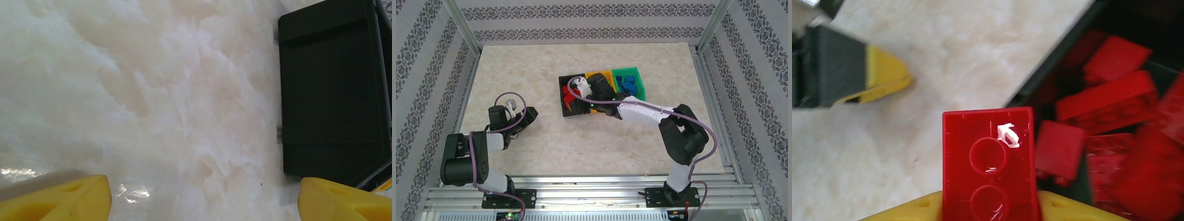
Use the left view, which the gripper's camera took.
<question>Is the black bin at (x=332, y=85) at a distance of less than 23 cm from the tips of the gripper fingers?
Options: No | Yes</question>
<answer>Yes</answer>
